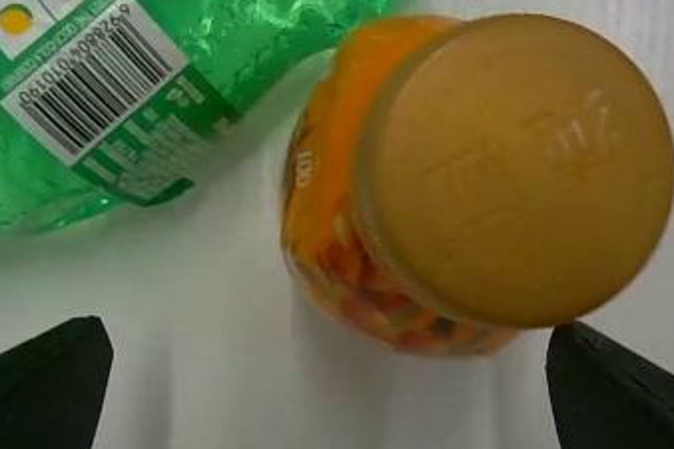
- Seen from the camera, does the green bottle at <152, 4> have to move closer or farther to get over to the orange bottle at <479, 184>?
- Closer.
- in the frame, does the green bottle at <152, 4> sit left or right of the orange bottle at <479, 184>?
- Left.
